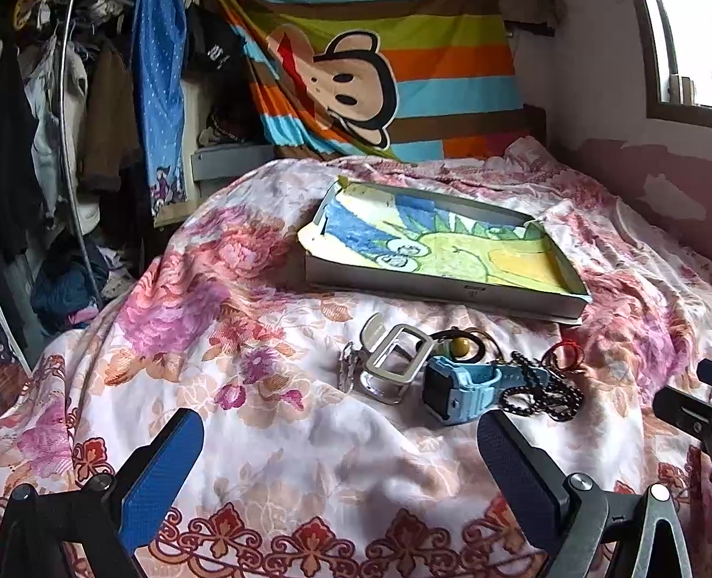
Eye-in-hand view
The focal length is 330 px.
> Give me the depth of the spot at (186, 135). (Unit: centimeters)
Approximately 122.9cm
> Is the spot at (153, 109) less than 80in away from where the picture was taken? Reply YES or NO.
YES
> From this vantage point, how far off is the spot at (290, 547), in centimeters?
Approximately 12.7cm
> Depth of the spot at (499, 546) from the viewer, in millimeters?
Approximately 104mm
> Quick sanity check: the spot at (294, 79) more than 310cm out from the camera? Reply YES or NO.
NO
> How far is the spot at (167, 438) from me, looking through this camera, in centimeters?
Approximately 7.8cm
